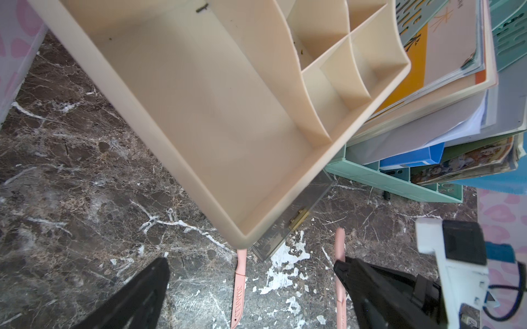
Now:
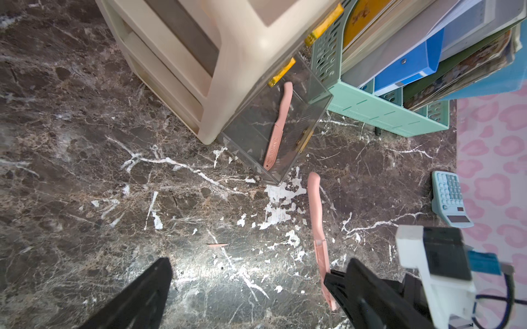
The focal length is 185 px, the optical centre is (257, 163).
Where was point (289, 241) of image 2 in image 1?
[289, 308]
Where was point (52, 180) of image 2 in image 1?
[82, 239]
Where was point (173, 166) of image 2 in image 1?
[184, 228]
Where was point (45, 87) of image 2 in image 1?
[88, 159]
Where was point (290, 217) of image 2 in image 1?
[291, 283]
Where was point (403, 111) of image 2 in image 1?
[410, 185]
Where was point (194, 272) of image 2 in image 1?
out of view
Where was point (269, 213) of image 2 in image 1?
[271, 277]
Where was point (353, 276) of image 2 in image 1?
on the gripper
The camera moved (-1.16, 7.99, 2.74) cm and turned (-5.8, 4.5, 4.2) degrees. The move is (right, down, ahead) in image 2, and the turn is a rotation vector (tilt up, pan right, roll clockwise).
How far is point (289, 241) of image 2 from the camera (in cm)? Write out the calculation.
In image 1: (289, 308)
Lens distortion: small, but non-square pixels can throw off triangulation
Depth ≈ 36.1 cm
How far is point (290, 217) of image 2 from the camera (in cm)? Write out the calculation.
In image 1: (291, 283)
Lens distortion: small, but non-square pixels can throw off triangulation
Depth ≈ 36.4 cm
